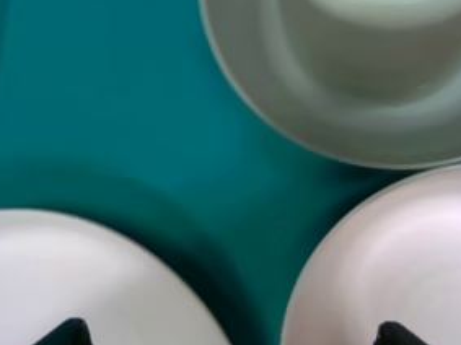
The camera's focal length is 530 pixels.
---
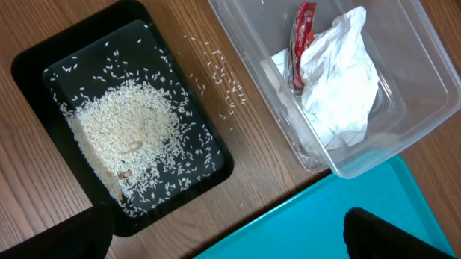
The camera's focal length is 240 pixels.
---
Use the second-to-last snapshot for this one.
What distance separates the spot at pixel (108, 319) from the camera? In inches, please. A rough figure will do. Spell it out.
nine inches
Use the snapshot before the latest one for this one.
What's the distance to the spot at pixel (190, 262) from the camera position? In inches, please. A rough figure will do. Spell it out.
nine inches
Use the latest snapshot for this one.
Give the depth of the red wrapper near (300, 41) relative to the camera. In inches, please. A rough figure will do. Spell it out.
thirteen inches
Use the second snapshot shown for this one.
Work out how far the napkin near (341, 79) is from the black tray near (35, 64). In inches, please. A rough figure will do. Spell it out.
sixteen inches
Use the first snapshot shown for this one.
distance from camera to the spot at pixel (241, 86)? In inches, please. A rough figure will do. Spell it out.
seven inches
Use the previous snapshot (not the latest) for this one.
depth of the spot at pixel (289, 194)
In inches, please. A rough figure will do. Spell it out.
eight inches
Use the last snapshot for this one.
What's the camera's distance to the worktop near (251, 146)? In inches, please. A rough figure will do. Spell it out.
fourteen inches
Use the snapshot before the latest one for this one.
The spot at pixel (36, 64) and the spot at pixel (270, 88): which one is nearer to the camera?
the spot at pixel (270, 88)
